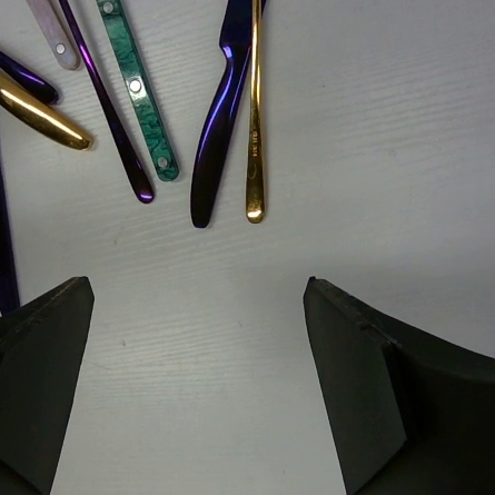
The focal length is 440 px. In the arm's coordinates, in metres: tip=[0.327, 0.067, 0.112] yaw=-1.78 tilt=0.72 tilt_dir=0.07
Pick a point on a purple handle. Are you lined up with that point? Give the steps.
Purple handle: at (32, 82)
Spot straight below the gripper: (242, 230)
Error right in the picture ≈ -0.127 m
Error up in the picture ≈ 0.088 m
Picture right, in the arm's axes = (cos(yaw), sin(yaw)) = (cos(-1.78), sin(-1.78)) = (-0.208, -0.978)
Picture up, in the arm's axes = (-sin(yaw), cos(yaw)) = (0.978, -0.208)
Move = error right · picture right + error up · picture up = -0.127 · (-0.208, -0.978) + 0.088 · (0.978, -0.208) = (0.112, 0.106) m
New position = tip + move = (0.327, 0.067) + (0.112, 0.106) = (0.439, 0.173) m
Length of the move = √(0.112² + 0.106²) = 0.154 m
Lined up (within 0.02 m)? 0.154 ≥ 0.02, so no
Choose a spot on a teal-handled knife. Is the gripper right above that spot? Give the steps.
Teal-handled knife: at (136, 78)
Spot straight below the gripper: (242, 230)
Error right in the picture ≈ -0.059 m
Error up in the picture ≈ 0.087 m
Picture right, in the arm's axes = (cos(yaw), sin(yaw)) = (cos(-1.78), sin(-1.78)) = (-0.208, -0.978)
Picture up, in the arm's axes = (-sin(yaw), cos(yaw)) = (0.978, -0.208)
Move = error right · picture right + error up · picture up = -0.059 · (-0.208, -0.978) + 0.087 · (0.978, -0.208) = (0.097, 0.040) m
New position = tip + move = (0.327, 0.067) + (0.097, 0.040) = (0.424, 0.107) m
Length of the move = √(0.097² + 0.040²) = 0.105 m
Lined up (within 0.02 m)? 0.105 ≥ 0.02, so no
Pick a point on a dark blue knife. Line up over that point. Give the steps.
Dark blue knife: at (235, 39)
Spot straight below the gripper: (242, 230)
Error right in the picture ≈ -0.004 m
Error up in the picture ≈ 0.104 m
Picture right, in the arm's axes = (cos(yaw), sin(yaw)) = (cos(-1.78), sin(-1.78)) = (-0.208, -0.978)
Picture up, in the arm's axes = (-sin(yaw), cos(yaw)) = (0.978, -0.208)
Move = error right · picture right + error up · picture up = -0.004 · (-0.208, -0.978) + 0.104 · (0.978, -0.208) = (0.103, -0.018) m
New position = tip + move = (0.327, 0.067) + (0.103, -0.018) = (0.430, 0.049) m
Length of the move = √(0.103² + (-0.018)²) = 0.105 m
Already lined up (within 0.02 m)? 0.105 ≥ 0.02, so no
